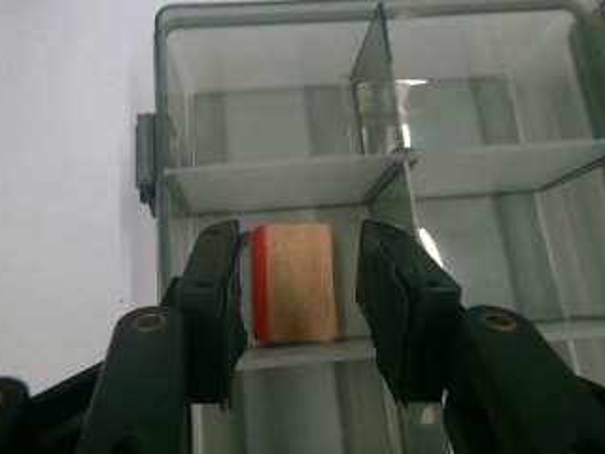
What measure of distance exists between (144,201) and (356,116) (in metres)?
0.084

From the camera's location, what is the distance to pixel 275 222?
144 millimetres

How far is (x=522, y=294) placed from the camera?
5.86 inches

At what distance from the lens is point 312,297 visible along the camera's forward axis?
109mm

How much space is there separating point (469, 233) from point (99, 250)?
0.426ft

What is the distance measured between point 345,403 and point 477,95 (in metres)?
0.123

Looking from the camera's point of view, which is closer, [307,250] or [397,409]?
[307,250]

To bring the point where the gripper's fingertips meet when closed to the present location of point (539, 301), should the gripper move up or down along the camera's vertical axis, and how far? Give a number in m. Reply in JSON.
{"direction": "down", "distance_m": 0.019}

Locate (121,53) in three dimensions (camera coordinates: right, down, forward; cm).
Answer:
(-7.0, -6.7, 15.3)

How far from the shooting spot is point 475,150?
11.2 cm

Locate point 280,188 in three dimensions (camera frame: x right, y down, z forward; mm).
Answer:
(-7, -11, 119)

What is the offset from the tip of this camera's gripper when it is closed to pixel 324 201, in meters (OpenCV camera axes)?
(0.008, -0.015, 0.028)

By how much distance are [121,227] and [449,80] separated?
0.439ft

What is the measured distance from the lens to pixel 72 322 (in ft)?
0.427

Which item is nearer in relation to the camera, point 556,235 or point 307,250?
point 307,250

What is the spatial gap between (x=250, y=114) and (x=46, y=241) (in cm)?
8.5

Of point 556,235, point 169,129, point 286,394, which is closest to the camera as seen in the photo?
point 169,129

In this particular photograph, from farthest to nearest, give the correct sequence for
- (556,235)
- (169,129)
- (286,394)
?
(556,235) → (286,394) → (169,129)

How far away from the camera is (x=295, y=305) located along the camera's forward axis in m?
0.108

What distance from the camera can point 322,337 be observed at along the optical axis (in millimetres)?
110

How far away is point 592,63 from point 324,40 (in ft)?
0.262

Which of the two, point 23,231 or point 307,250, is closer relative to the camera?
point 307,250

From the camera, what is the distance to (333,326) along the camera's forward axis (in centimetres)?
11.1

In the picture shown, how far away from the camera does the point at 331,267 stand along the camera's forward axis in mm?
111

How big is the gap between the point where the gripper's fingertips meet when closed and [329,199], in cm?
3.3

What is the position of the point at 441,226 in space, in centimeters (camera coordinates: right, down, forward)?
(4.9, 0.0, 15.0)

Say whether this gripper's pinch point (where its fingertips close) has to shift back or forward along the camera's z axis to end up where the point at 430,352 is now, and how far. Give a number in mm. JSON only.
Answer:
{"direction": "back", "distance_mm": 44}
